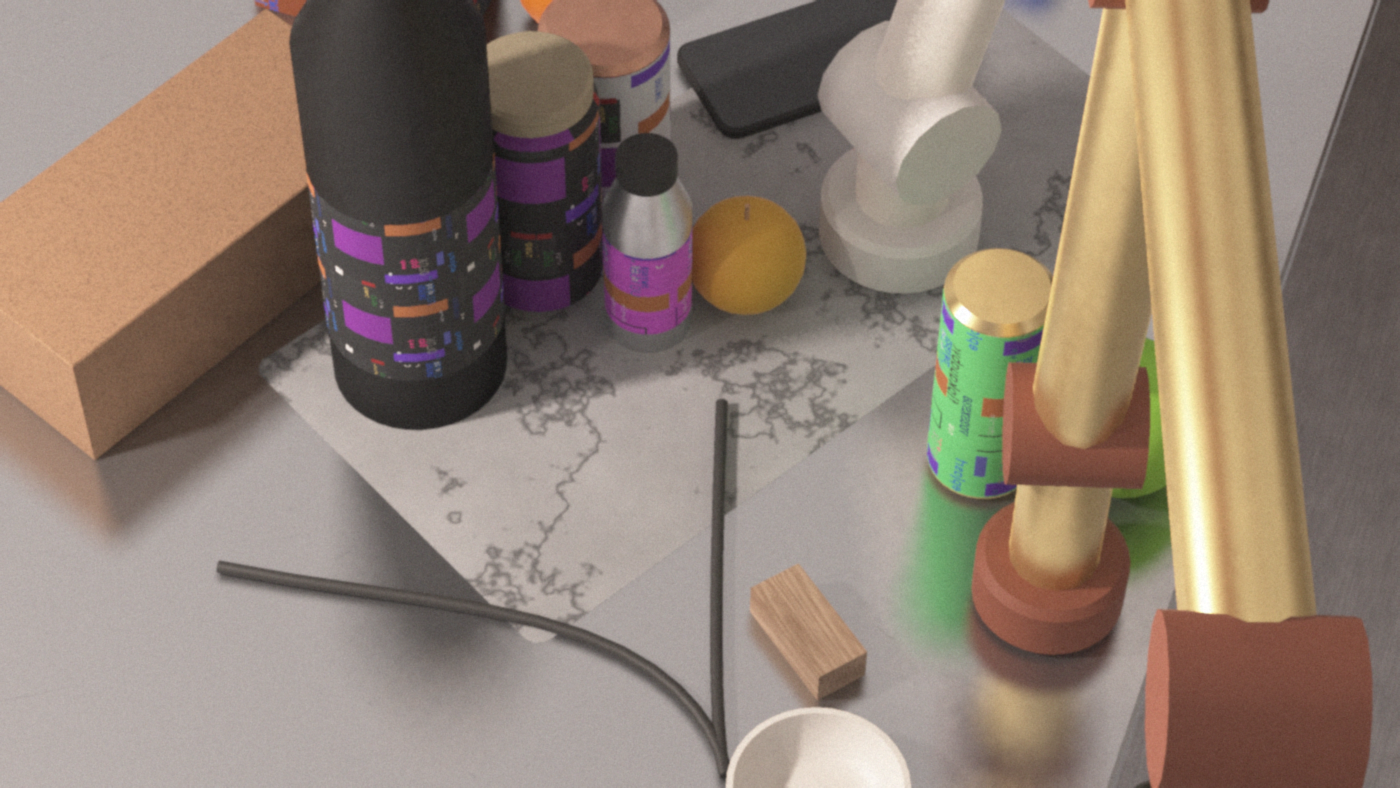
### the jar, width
5 centimetres

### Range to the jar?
152 centimetres

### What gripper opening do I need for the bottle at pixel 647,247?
4 centimetres

